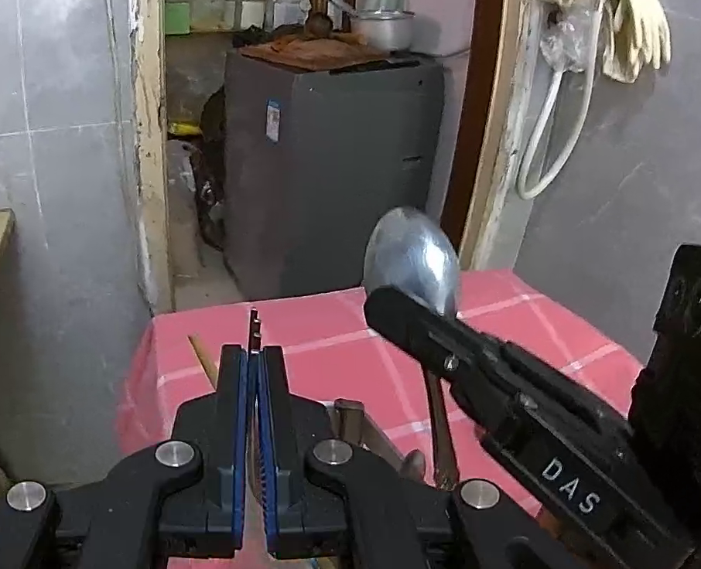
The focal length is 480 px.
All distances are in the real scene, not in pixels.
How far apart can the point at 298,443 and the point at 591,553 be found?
9.2 cm

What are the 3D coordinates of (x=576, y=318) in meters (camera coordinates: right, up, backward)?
(0.274, -0.045, -0.530)

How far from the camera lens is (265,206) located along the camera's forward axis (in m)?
1.331

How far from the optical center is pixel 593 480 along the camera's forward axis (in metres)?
0.107

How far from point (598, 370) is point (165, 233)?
2.158 feet

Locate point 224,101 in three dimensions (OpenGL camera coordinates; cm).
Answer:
(-42.6, 64.0, -153.8)

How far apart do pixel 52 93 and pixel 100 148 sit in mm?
110

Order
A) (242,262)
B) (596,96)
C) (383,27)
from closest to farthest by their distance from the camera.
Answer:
(596,96)
(383,27)
(242,262)

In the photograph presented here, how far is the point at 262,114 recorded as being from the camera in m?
1.207

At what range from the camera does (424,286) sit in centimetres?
18.4

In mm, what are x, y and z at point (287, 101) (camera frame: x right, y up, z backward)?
(-142, 439, -1083)

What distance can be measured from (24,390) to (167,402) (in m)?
0.610

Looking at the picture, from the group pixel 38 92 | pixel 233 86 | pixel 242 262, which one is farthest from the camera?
pixel 242 262

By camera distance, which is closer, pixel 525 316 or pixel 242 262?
pixel 525 316

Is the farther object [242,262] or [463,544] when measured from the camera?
[242,262]

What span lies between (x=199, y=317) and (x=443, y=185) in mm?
1048

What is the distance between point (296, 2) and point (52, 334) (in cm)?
157.9

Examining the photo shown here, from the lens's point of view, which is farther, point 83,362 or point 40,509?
point 83,362

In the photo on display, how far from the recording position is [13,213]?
57.6 centimetres

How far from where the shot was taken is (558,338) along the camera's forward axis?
0.500 meters

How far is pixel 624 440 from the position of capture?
6.51 inches

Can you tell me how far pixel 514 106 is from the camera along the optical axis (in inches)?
35.31

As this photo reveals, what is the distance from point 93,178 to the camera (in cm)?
61.4
